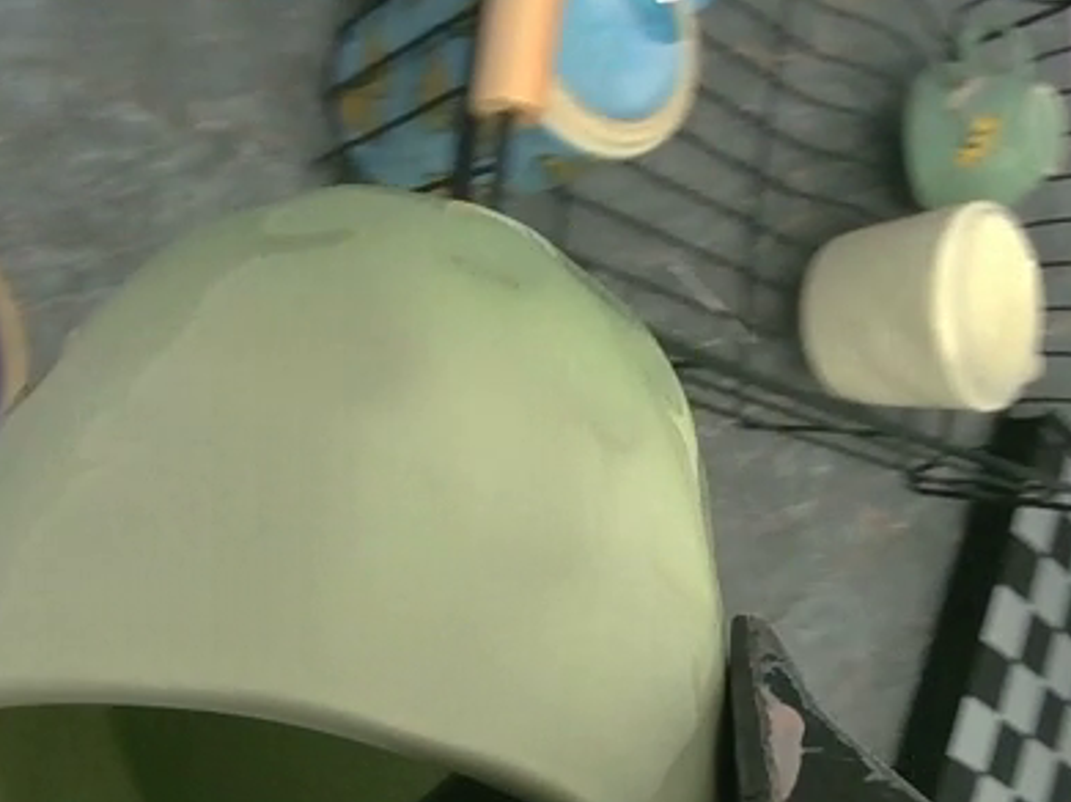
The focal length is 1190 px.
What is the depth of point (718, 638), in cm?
12.3
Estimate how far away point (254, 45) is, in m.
0.450
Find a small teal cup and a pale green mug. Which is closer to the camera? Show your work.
Small teal cup: at (976, 122), depth ≈ 63.6 cm
Pale green mug: at (308, 493), depth ≈ 9.3 cm
Comparison: 9.3 < 63.6
Closer: pale green mug
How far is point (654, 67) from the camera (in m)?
0.400
